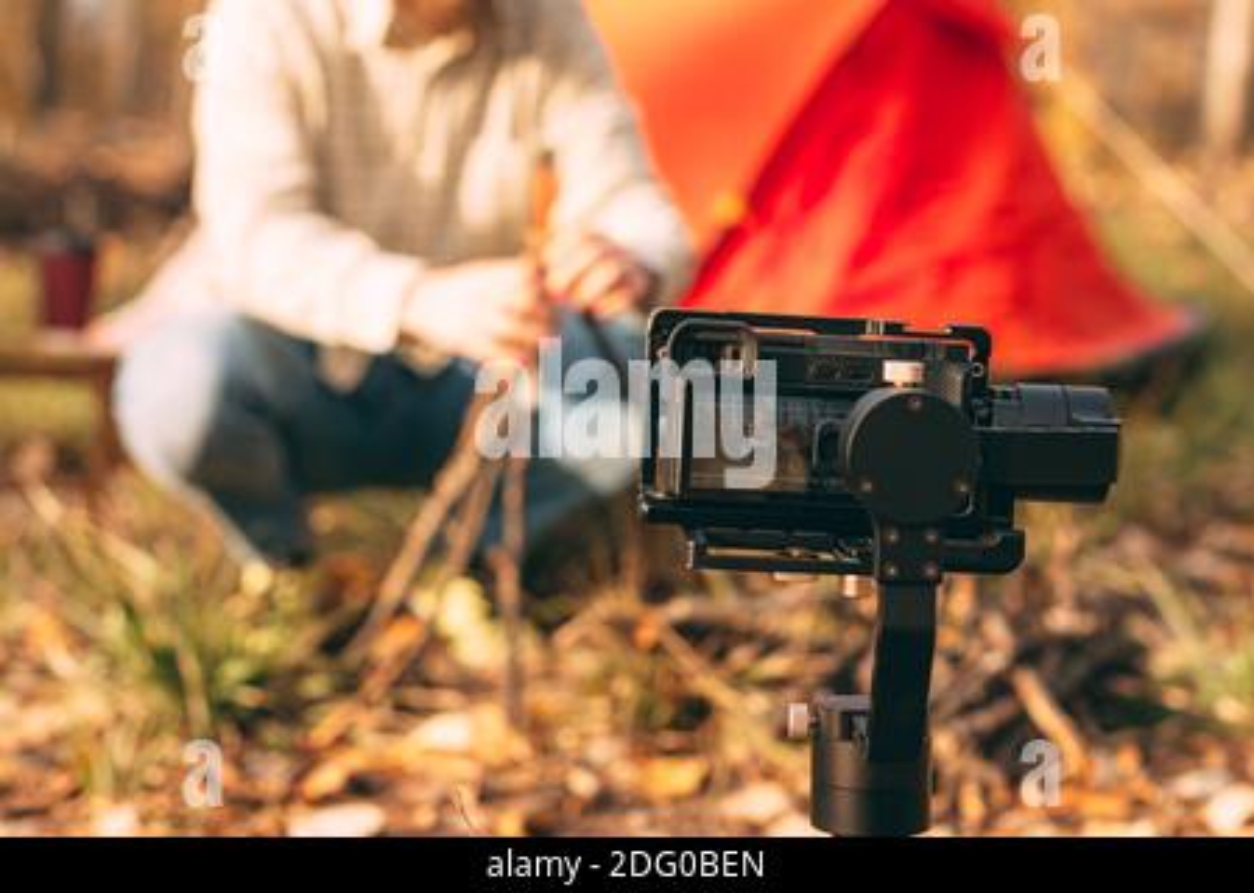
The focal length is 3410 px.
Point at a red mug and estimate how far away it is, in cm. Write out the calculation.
Position in the image: (68, 280)
Edge pixels: (65, 233), (71, 330)
Span in the image = sqrt((71 - 65)**2 + (330 - 233)**2) = 97 px
Physical span ~ 10.8 cm
Depth = focal length * physical span / span in the image = 3410 * 10.8 / 97 = 379.7 cm
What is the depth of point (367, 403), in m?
3.11
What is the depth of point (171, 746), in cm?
298.2
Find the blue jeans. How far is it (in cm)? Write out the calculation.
Position in the image: (316, 433)
Edge pixels: (121, 411), (635, 467)
Span in the image = sqrt((635 - 121)**2 + (467 - 411)**2) = 517 px
Physical span ~ 47.3 cm
Depth = focal length * physical span / span in the image = 3410 * 47.3 / 517 = 312.0 cm
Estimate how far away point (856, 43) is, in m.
3.36
